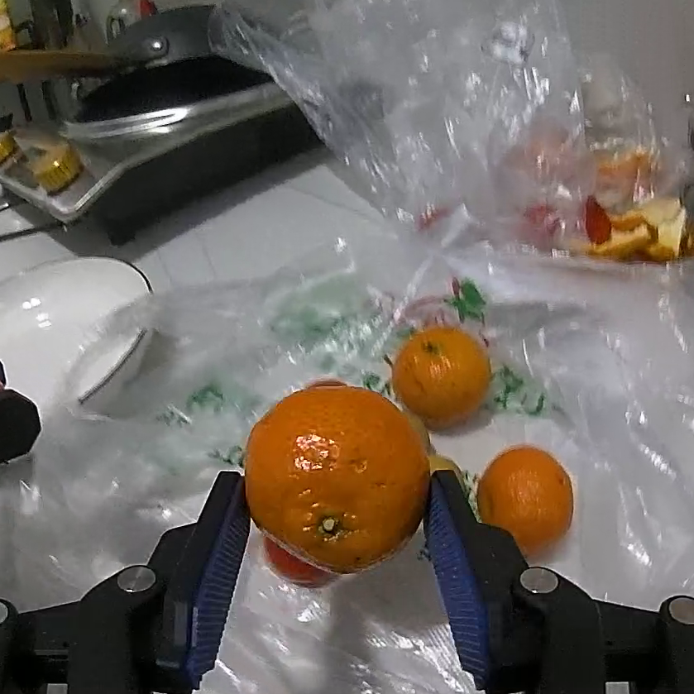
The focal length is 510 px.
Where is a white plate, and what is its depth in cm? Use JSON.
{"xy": [36, 321], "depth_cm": 31.2}
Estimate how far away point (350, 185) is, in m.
0.450
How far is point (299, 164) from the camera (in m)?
0.500
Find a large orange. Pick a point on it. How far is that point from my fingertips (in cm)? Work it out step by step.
Where the fingertips would meet: at (339, 490), depth ≈ 12.9 cm
Large orange: at (335, 459), depth ≈ 10.1 cm
Ahead = object depth - fingertip depth = 10.1 - 12.9 = -2.8 cm
Right of the fingertips ≈ -0.1 cm
Down from the fingertips ≈ -1.4 cm
Total distance = √(ahead² + right² + down²) = √((-2.8)² + (-0.1)² + (-1.4)²) = 3.1 cm
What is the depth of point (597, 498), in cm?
18.7
